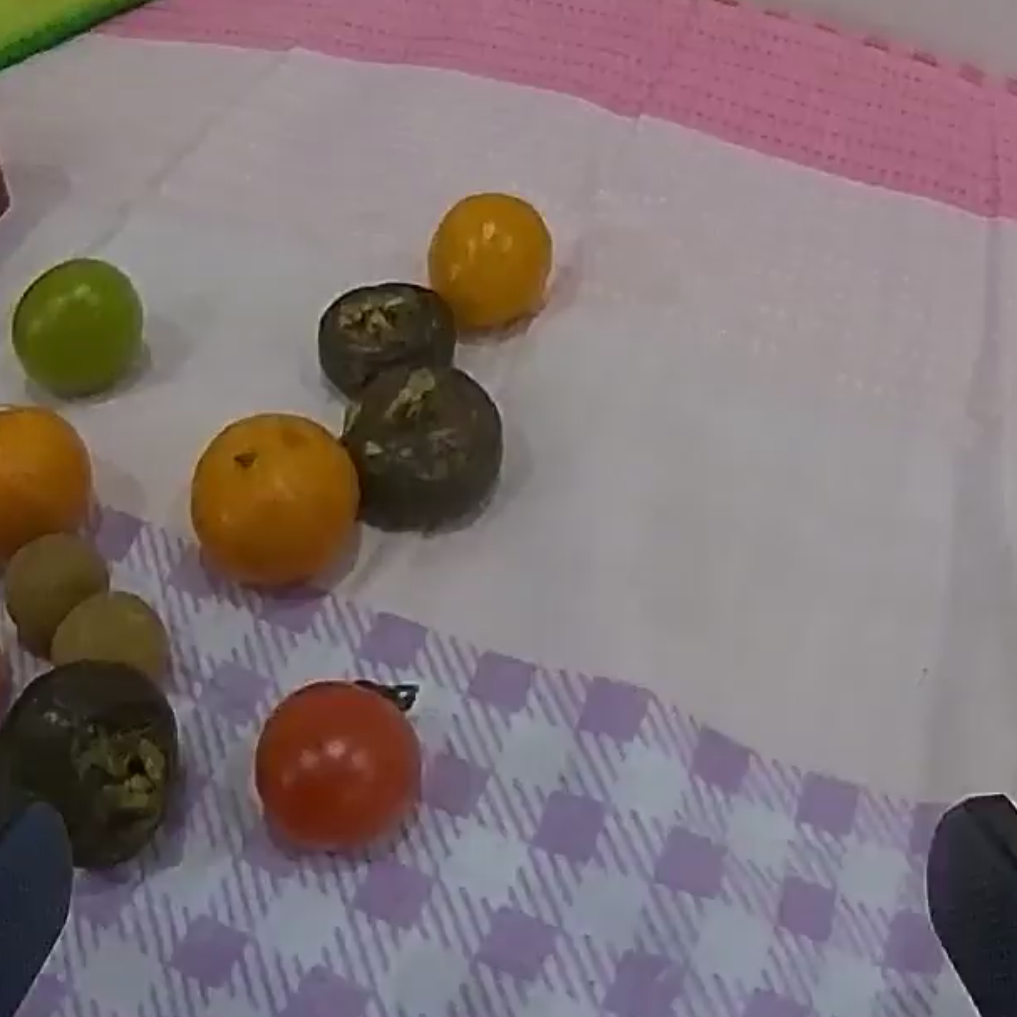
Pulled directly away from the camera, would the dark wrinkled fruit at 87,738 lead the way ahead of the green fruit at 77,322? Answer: no
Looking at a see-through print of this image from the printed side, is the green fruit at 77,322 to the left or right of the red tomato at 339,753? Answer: left
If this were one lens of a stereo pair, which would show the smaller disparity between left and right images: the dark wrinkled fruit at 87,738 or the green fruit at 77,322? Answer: the green fruit
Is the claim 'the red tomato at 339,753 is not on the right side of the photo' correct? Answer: yes
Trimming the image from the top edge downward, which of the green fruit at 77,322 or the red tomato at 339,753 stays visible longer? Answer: the red tomato
